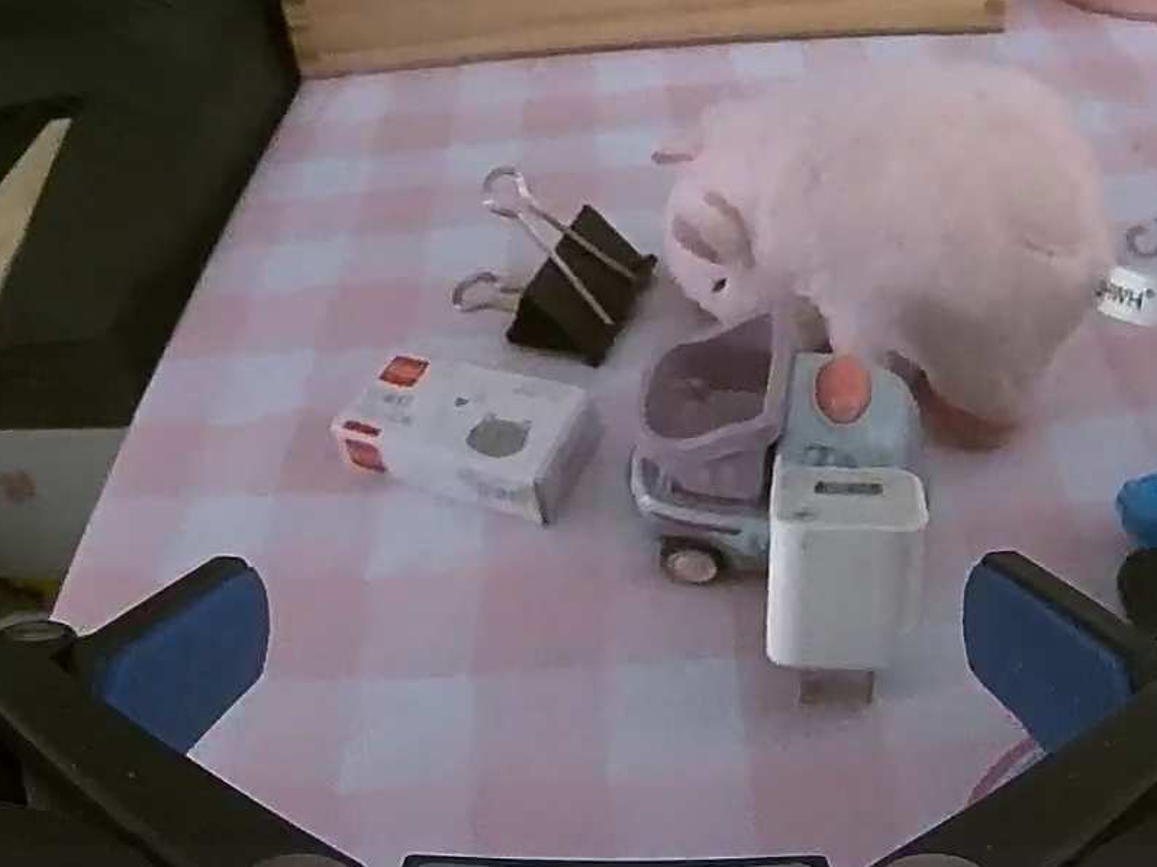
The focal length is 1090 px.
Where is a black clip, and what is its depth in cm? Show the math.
Position in the image: (574, 268)
Edges: (510, 341), (571, 221)
Apparent size = √((571 − 510)² + (341 − 221)²) = 135 px
Actual size ≈ 3.6 cm
Distance = focal length × actual size / apparent size = 1090 × 3.6 / 135 = 29.1 cm
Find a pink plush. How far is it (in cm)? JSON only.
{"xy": [908, 232], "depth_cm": 22.1}
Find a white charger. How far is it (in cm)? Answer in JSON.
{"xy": [843, 573], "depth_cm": 17.8}
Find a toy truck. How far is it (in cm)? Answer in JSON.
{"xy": [734, 450], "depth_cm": 19.9}
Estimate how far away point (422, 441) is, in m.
0.241
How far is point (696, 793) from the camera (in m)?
0.184
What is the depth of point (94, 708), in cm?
7.7
